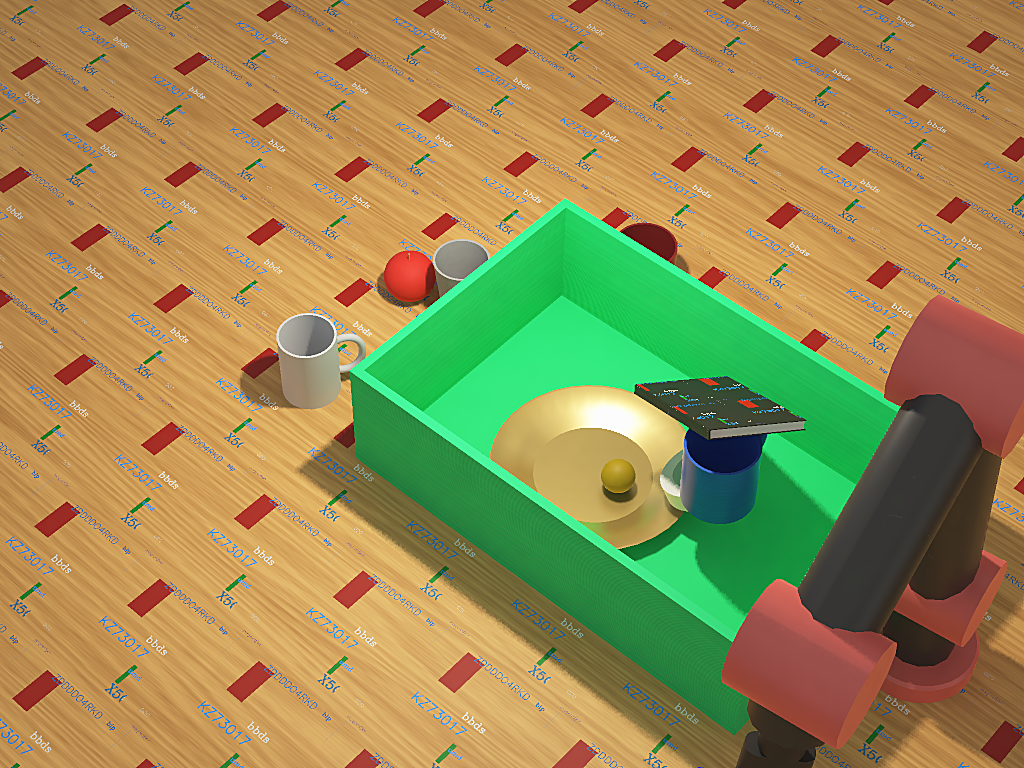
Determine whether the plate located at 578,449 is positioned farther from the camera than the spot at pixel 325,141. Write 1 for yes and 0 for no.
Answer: 0
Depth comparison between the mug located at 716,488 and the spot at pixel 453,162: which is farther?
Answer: The spot at pixel 453,162.
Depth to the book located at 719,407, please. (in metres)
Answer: 2.23 metres.
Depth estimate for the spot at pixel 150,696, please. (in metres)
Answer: 2.21 metres.
